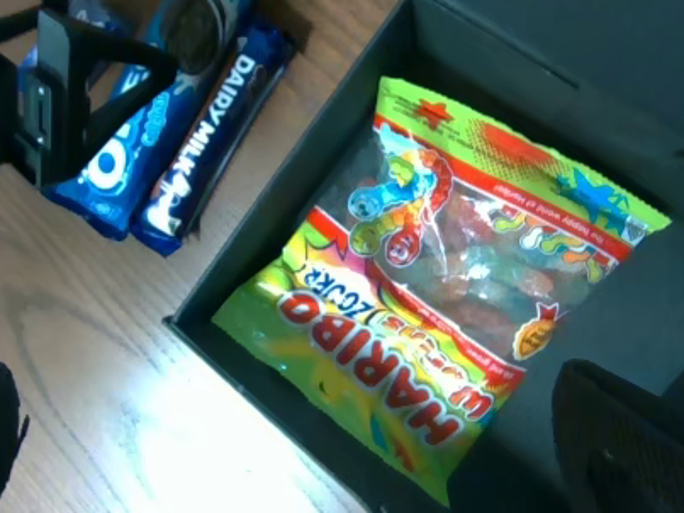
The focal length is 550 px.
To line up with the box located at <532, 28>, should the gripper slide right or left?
right
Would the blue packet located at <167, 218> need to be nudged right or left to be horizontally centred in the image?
right
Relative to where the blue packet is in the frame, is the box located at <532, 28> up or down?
up
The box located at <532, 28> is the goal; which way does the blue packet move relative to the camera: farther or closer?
closer
